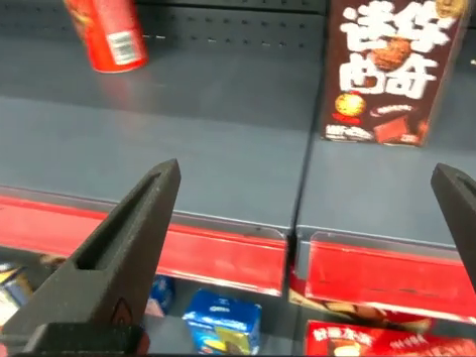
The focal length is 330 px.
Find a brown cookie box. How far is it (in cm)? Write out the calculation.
Position in the image: (394, 36)
Opposite edges: (326, 64), (446, 74)
Apparent size = √((446 − 326)² + (74 − 64)²) = 120 px
Real size ≈ 9.1 cm
Distance = focal length × real size / apparent size = 330 × 9.1 / 120 = 25.0 cm
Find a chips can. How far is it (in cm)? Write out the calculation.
Position in the image: (106, 21)
Opposite edges: (82, 40), (138, 23)
Apparent size = √((138 − 82)² + (40 − 23)²) = 59 px
Real size ≈ 6.5 cm
Distance = focal length × real size / apparent size = 330 × 6.5 / 59 = 36.4 cm
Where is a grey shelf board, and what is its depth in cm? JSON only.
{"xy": [72, 127], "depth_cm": 31.3}
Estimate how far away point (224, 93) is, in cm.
36.5
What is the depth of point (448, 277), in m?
0.210
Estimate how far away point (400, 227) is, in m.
0.223
